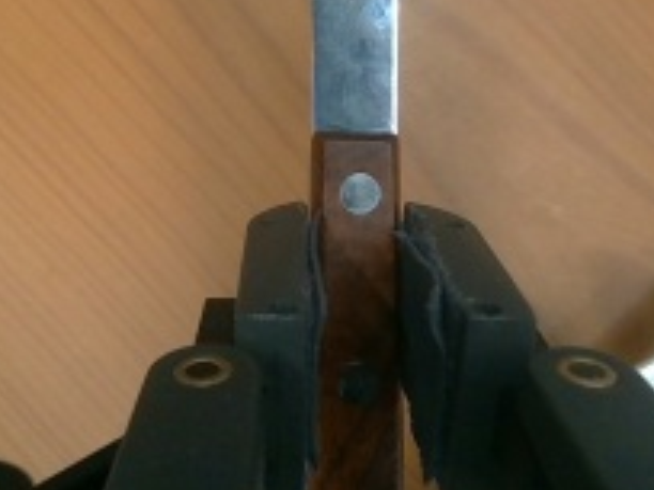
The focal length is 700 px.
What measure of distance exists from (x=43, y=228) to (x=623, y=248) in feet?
0.419

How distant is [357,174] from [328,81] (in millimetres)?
13

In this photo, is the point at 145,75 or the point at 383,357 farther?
the point at 145,75

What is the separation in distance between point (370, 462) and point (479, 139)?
0.293ft

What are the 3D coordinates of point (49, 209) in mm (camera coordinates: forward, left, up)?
(152, 61, 8)

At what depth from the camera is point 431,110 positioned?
0.159 m

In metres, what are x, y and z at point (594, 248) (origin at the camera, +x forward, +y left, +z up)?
(0.155, -0.059, -0.001)

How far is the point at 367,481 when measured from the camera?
0.091 meters

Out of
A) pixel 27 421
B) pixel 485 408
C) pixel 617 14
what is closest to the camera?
pixel 485 408

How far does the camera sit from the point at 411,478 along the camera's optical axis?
0.136m

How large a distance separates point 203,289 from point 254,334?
80 millimetres

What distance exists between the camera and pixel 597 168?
158mm

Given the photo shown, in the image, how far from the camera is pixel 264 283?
78 millimetres

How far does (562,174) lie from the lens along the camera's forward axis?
158 millimetres

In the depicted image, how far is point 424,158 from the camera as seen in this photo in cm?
15.7

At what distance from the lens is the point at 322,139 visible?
3.75 inches

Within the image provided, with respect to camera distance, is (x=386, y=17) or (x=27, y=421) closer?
(x=386, y=17)

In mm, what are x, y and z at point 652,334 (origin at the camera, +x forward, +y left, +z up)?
(148, -68, -19)

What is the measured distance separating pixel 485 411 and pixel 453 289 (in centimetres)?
1.3

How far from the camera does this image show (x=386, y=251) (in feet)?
0.304

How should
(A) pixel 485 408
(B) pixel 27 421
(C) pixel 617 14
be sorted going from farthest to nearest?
(C) pixel 617 14 > (B) pixel 27 421 > (A) pixel 485 408

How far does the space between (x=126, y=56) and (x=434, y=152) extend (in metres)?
0.074
